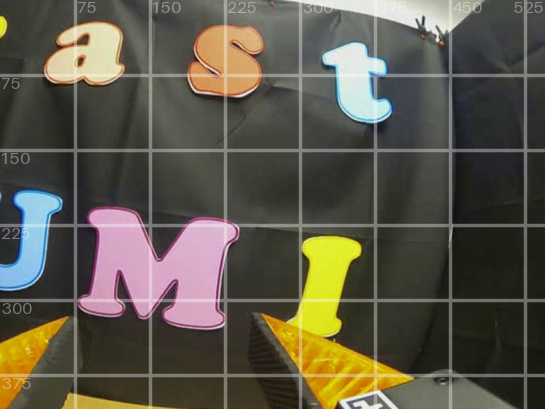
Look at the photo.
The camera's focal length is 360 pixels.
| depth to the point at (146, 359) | 75 cm |
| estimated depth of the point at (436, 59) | 104 cm |
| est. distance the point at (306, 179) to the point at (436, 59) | 72 cm |
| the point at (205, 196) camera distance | 80 cm |
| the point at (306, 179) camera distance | 87 cm |
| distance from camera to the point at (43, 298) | 69 cm |
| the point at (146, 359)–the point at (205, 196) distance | 48 cm |
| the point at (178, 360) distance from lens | 77 cm |
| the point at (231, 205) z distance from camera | 82 cm |
